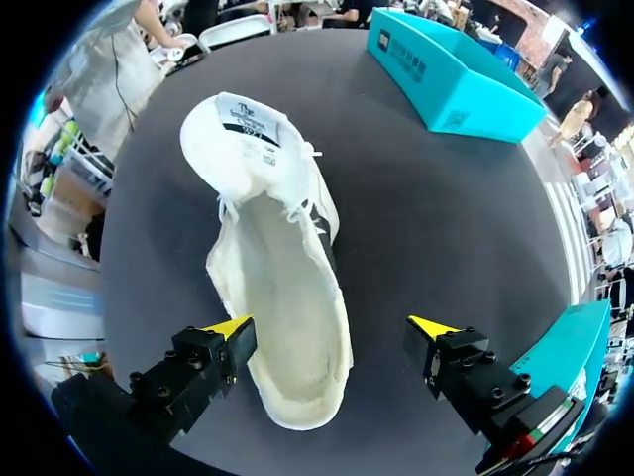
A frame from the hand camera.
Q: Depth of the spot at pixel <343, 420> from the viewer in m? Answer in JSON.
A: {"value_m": 0.178}
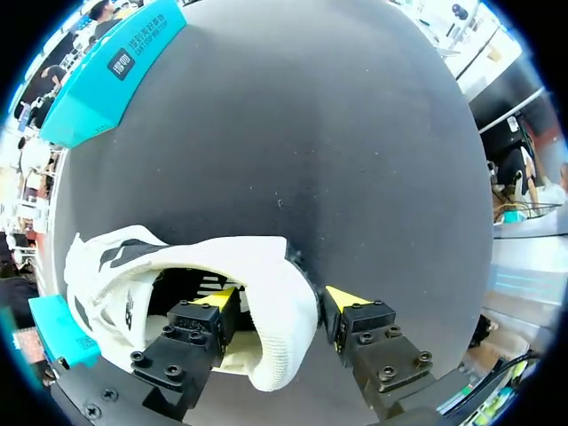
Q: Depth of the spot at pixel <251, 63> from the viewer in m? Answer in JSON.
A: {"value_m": 0.196}
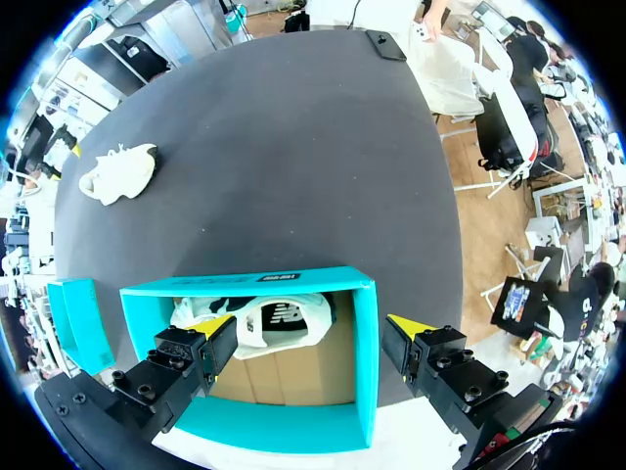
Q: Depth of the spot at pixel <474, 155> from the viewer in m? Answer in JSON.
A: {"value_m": 1.093}
